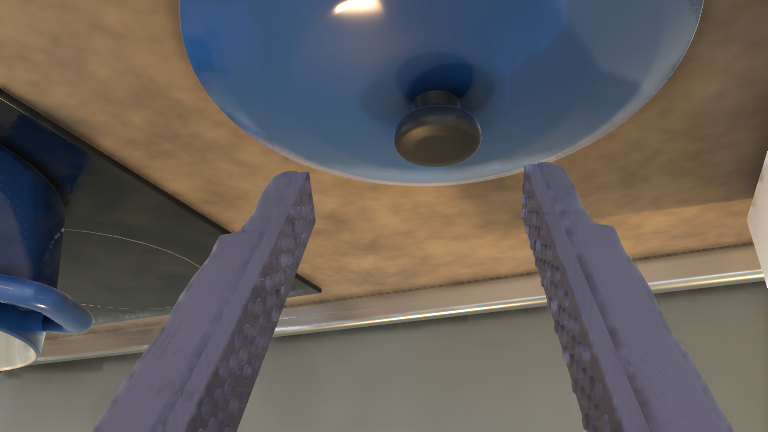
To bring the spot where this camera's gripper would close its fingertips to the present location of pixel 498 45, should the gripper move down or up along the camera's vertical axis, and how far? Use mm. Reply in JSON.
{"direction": "up", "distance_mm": 52}

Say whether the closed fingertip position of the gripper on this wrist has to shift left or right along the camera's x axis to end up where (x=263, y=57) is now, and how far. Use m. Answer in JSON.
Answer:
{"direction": "left", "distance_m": 0.054}

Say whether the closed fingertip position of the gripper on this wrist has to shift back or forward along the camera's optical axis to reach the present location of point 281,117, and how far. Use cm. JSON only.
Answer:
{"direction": "forward", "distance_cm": 7.5}

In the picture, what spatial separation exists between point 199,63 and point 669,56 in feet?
0.599

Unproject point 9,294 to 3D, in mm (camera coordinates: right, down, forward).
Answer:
(-168, 35, 256)

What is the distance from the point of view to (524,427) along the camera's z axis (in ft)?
1.417

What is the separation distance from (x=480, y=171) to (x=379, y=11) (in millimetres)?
120

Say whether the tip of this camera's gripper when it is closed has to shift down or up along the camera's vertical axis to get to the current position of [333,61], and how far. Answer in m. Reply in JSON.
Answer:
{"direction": "up", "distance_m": 0.049}

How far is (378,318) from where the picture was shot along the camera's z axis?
502 millimetres

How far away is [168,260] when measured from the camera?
0.430 m

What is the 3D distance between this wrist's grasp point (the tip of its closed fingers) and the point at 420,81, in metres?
0.060

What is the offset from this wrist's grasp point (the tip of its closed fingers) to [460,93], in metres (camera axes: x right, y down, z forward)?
(0.019, -0.040, 0.048)

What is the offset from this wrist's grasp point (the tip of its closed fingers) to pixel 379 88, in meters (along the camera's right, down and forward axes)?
(-0.011, -0.041, 0.046)

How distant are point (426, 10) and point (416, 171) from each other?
10.5 centimetres

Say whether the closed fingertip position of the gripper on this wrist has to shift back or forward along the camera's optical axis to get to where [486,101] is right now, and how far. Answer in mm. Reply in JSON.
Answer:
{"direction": "forward", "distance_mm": 53}

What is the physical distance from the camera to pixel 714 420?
0.077 meters

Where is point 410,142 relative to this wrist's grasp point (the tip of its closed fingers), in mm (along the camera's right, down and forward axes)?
(0, -20, 42)

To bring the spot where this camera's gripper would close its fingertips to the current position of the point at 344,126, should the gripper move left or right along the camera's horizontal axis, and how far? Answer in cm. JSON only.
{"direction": "left", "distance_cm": 2.6}

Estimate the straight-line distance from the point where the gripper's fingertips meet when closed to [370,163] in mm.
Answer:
107

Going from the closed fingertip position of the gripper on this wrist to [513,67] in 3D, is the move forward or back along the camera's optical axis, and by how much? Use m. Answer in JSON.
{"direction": "forward", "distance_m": 0.037}
